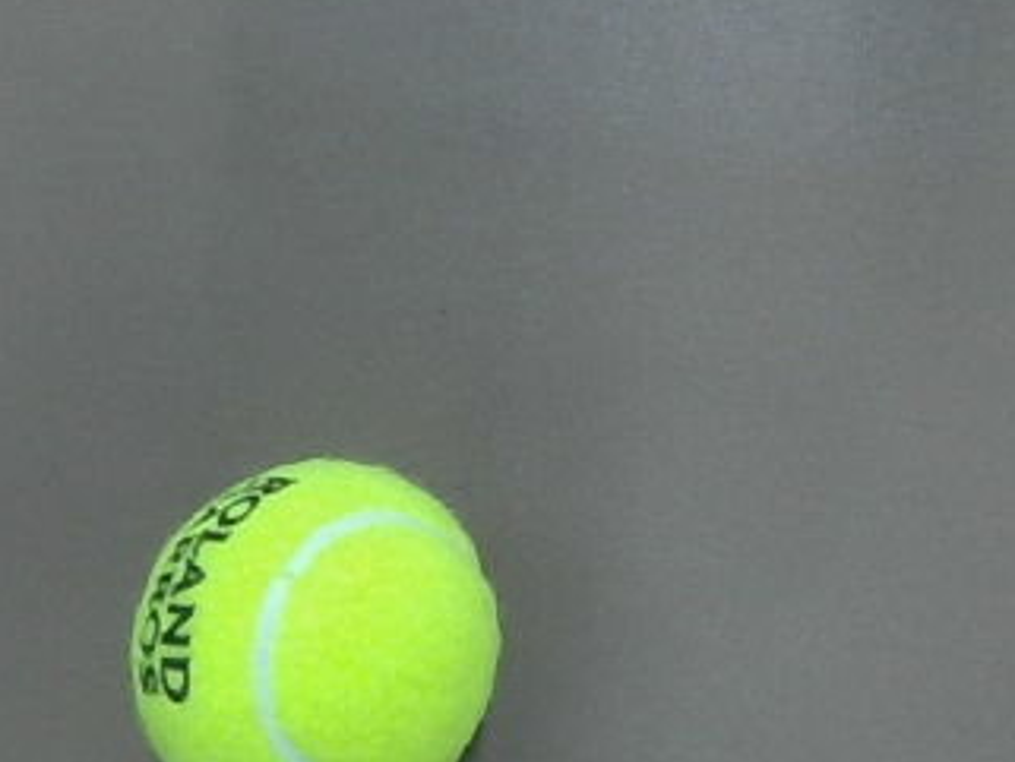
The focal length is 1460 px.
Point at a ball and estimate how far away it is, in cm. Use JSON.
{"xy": [314, 646], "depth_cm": 25.4}
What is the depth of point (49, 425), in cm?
32.2
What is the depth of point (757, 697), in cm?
31.4
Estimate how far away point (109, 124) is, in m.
0.327
